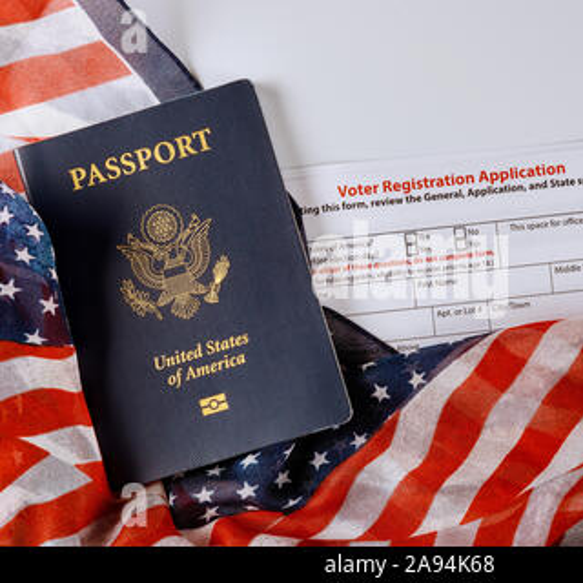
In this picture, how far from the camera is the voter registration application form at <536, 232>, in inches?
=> It's about 14.1 in away.
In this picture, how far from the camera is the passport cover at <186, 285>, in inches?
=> It's about 13.8 in away.
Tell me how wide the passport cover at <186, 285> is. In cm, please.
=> 8.4 cm or so.
